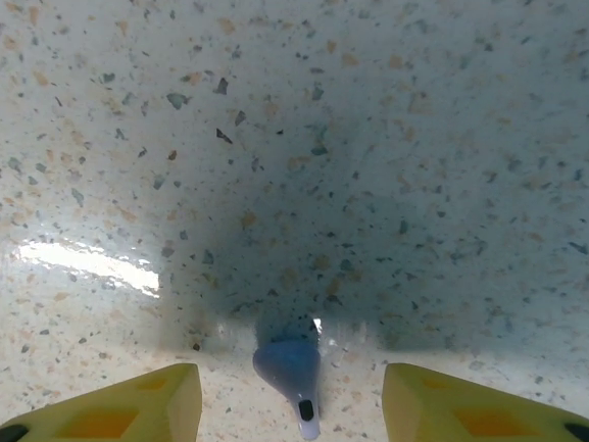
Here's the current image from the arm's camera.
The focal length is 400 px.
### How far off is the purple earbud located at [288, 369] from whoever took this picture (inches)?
3.6

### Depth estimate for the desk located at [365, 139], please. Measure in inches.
3.4

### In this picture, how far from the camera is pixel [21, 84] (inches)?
3.3

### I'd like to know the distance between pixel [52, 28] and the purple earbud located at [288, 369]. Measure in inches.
3.5

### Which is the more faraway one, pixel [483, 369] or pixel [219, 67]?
pixel [483, 369]

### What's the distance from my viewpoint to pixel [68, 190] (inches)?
3.5

